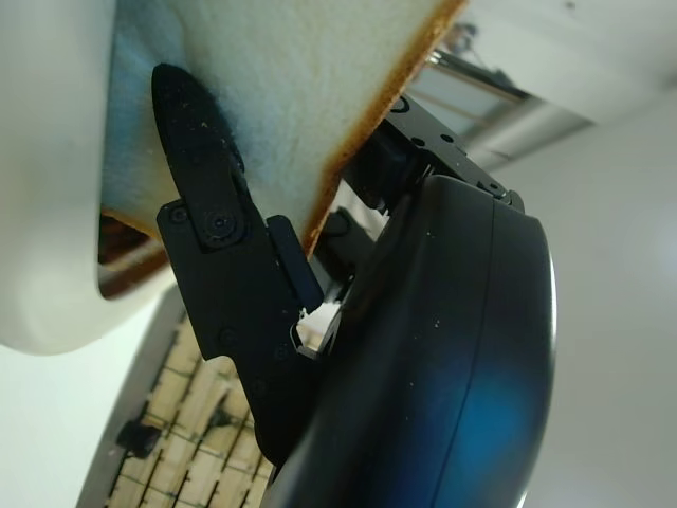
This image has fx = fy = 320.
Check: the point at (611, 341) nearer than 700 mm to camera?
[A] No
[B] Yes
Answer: [A]
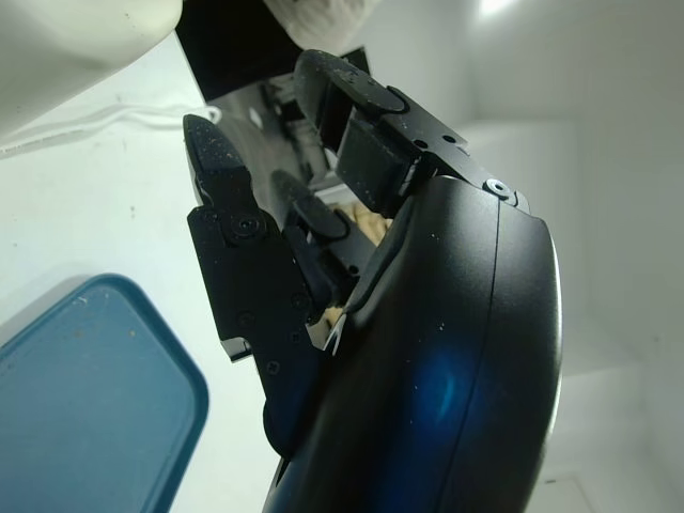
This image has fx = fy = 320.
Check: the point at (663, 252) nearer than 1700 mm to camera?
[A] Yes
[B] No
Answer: [B]
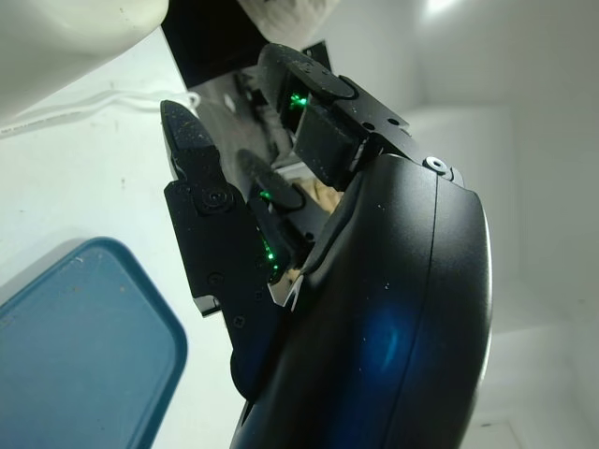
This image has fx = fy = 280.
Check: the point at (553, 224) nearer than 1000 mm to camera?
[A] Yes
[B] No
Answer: [B]
